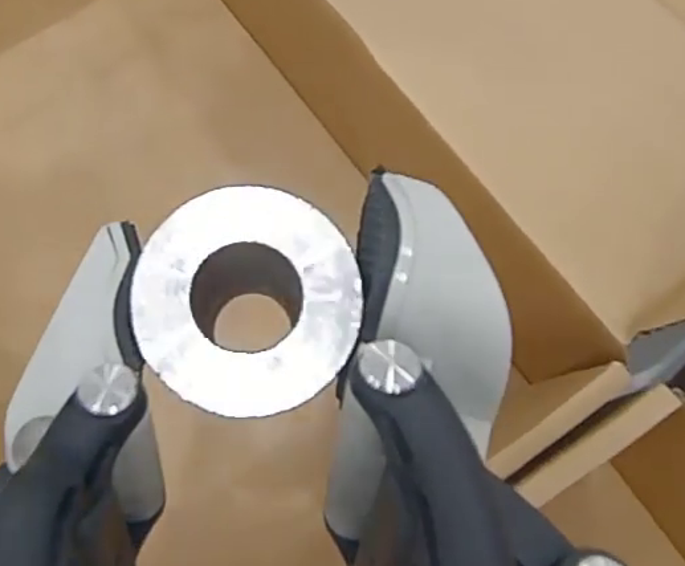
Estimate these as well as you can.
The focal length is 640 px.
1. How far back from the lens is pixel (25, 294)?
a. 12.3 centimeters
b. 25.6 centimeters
b
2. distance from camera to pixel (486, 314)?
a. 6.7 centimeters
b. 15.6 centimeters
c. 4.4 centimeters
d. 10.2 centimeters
d
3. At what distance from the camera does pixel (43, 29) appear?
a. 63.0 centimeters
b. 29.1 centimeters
b
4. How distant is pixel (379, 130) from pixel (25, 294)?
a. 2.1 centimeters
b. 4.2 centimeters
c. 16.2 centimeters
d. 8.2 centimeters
c
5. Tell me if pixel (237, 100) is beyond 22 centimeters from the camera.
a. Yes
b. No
a
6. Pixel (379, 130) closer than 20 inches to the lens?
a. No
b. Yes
b
